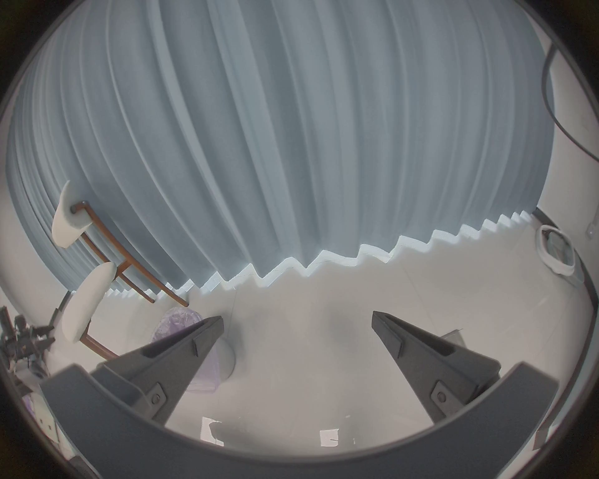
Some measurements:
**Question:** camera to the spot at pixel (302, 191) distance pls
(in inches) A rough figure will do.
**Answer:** 21 in

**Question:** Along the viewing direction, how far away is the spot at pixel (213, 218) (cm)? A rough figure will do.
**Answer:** 61 cm

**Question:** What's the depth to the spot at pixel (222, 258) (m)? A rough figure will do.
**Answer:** 0.70 m

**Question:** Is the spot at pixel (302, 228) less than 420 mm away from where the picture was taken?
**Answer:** no

